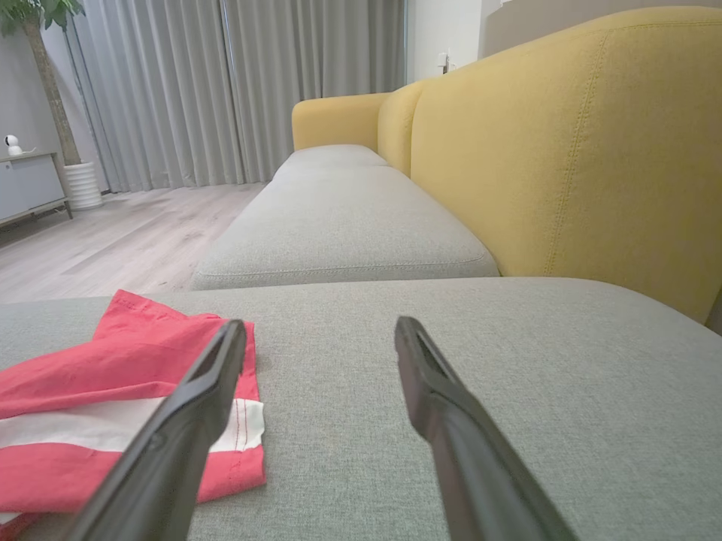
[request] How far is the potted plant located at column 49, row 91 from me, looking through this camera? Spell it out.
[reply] Two hundred sixty-six centimetres
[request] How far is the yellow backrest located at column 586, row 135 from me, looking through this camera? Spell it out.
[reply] Fifty-three centimetres
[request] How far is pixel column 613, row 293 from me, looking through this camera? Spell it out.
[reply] Forty-five centimetres
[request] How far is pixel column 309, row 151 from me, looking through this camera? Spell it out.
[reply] Two hundred forty-nine centimetres
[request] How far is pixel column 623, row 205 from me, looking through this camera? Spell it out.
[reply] Fifty-five centimetres
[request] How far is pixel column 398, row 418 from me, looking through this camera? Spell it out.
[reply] Twenty-four centimetres
